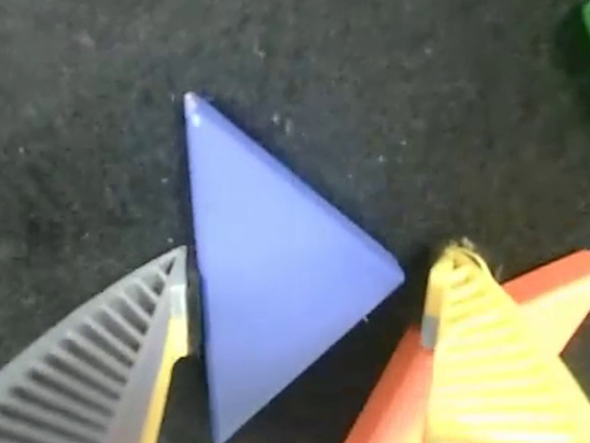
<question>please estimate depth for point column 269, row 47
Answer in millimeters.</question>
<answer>Maybe 99 millimeters.</answer>
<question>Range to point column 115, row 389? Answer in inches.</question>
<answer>Estimated at 3.5 inches.</answer>
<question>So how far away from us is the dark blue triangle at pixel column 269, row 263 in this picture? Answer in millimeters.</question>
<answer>That's 108 millimeters.</answer>
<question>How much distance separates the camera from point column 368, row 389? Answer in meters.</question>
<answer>About 0.132 meters from the camera.</answer>
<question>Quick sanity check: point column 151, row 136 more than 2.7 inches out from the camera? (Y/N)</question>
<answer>Y</answer>
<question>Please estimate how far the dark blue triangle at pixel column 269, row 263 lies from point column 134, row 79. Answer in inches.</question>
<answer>approx 1.4 inches</answer>
